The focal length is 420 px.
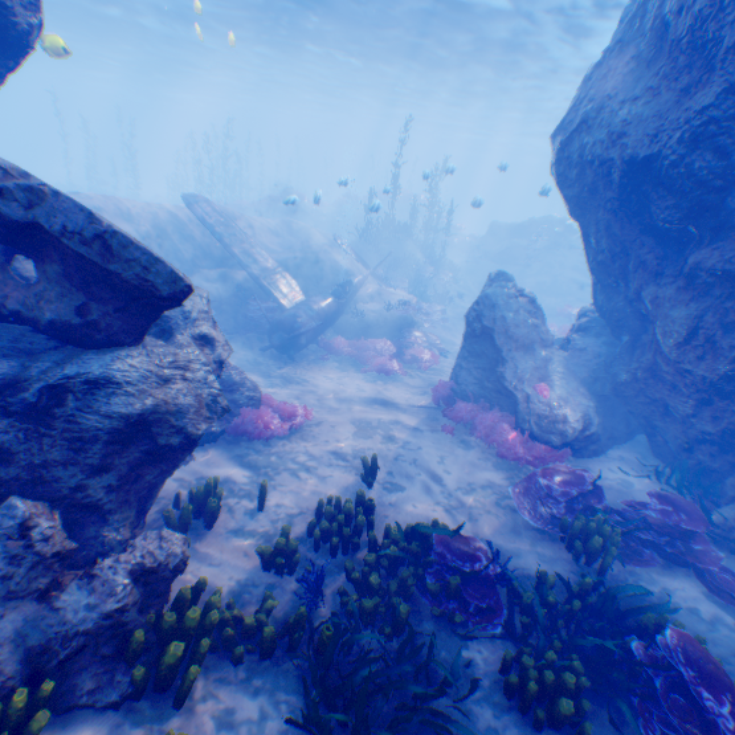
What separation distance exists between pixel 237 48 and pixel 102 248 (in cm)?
3576

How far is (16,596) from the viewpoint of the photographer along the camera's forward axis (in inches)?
156

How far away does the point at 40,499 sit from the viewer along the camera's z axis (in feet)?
15.3

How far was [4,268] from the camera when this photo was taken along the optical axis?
5436 millimetres

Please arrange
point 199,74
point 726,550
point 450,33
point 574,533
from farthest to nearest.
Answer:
point 199,74 > point 450,33 > point 726,550 > point 574,533

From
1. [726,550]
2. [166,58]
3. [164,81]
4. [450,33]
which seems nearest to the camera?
[726,550]

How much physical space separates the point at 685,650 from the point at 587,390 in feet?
22.2

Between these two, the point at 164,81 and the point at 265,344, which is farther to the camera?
the point at 164,81

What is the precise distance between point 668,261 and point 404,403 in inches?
280

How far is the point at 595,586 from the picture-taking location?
6309 mm

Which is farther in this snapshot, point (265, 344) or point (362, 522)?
point (265, 344)

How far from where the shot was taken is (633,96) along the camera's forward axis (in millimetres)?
8334

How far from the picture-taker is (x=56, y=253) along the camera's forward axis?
16.0 feet

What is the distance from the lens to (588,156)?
9.37 m

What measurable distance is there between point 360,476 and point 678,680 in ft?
17.5

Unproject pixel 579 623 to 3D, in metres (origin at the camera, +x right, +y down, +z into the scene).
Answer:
(3.10, 3.73, 6.07)

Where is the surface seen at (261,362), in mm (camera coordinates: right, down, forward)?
(-3562, -166, 14420)

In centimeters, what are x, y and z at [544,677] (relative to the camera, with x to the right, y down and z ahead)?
(207, 361, 485)

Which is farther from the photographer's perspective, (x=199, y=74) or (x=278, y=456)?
(x=199, y=74)

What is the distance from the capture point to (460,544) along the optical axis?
618 centimetres

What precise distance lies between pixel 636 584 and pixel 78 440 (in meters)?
7.72

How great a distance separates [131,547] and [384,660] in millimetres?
3161

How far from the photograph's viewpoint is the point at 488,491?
8.57m
